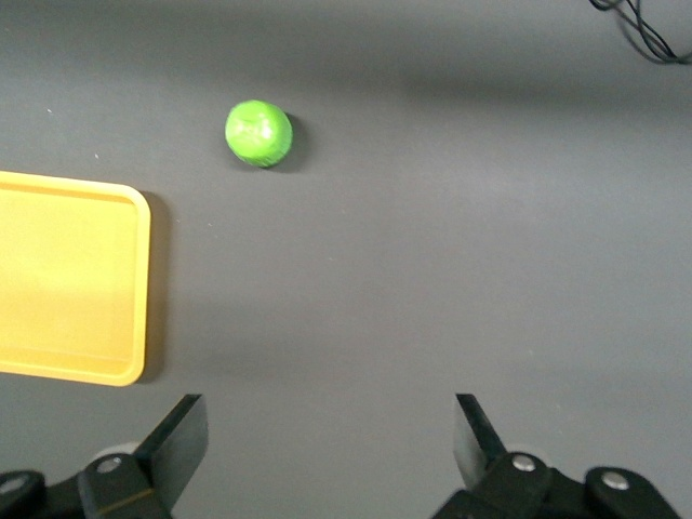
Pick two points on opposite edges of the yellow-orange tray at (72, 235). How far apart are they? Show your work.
Real span ≈ 26.1 cm
Edge pixels: (67, 379), (75, 181)
Span in the image = √((75 − 67)² + (379 − 181)²) = 198 px
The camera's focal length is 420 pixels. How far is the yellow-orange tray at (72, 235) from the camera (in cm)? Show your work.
Distance = focal length × real span / span in the image = 420 × 26.1 / 198 = 55.4 cm
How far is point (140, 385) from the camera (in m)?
0.578
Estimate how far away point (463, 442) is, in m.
0.134
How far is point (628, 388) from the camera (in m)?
0.551
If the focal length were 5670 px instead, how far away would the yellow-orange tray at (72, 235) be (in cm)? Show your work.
Distance = focal length × real span / span in the image = 5670 × 26.1 / 198 = 747.4 cm
